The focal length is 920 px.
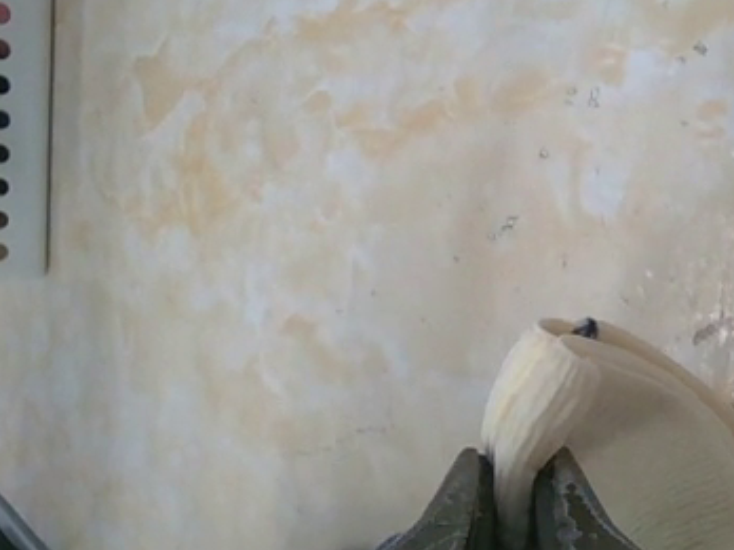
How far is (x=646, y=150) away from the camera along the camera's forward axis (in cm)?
19.1

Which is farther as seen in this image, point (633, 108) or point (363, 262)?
point (363, 262)

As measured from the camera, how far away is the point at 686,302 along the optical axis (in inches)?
7.24

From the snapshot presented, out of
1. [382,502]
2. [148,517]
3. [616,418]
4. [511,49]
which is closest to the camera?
[616,418]

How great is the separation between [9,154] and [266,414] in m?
0.199

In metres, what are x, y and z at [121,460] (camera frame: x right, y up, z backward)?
(-0.104, -0.081, -0.417)

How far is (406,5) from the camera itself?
9.92 inches

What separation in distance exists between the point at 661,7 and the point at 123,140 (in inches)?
10.20

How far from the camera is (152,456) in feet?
1.285

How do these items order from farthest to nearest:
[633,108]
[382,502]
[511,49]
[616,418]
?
[382,502], [511,49], [633,108], [616,418]

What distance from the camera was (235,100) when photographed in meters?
0.324

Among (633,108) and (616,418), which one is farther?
(633,108)

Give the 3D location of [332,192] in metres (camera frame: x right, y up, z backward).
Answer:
(-0.009, 0.024, -0.283)

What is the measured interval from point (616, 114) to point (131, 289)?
253 millimetres

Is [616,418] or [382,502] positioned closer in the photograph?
[616,418]

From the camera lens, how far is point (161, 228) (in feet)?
1.221

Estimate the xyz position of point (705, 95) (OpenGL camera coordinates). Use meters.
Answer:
(0.069, 0.037, -0.179)

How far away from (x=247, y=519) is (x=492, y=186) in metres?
0.168

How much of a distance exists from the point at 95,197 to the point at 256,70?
0.136 meters

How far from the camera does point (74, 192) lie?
1.436 feet

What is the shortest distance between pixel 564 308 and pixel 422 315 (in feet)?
0.169

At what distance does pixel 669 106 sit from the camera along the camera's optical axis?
18.6 centimetres

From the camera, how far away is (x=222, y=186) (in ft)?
1.095
